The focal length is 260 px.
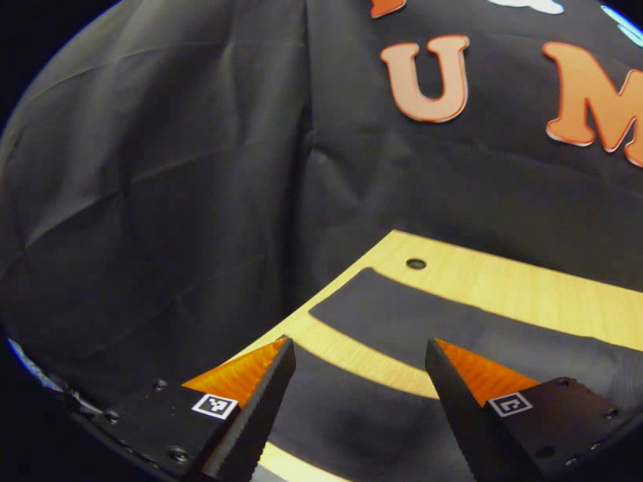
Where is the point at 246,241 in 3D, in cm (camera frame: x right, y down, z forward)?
(-23.2, 0.1, 75.5)

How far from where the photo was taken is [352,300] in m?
0.433

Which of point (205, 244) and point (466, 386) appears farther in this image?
point (205, 244)

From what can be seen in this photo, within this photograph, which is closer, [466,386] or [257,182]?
[466,386]

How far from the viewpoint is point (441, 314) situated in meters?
0.367

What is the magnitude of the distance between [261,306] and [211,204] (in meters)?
0.448

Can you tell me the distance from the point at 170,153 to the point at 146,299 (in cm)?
45.5

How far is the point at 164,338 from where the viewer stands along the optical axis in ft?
2.142

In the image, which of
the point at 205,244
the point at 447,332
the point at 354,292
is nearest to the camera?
the point at 447,332

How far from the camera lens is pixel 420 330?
345mm

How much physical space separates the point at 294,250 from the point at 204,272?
0.345 meters

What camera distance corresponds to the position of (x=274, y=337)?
1.215ft

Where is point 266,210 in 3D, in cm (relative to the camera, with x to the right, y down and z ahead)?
(-17.1, -10.6, 75.9)

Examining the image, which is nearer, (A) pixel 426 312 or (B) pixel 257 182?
(A) pixel 426 312

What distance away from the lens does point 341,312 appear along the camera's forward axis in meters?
0.409

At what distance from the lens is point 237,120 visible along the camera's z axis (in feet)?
1.977

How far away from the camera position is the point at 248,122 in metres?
0.625

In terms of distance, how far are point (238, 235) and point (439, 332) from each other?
0.611m

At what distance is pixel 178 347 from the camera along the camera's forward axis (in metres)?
0.694

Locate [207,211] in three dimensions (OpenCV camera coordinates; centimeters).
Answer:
(-31.7, -8.8, 64.1)

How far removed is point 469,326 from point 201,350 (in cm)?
84.2

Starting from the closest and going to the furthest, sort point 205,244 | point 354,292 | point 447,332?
point 447,332, point 354,292, point 205,244
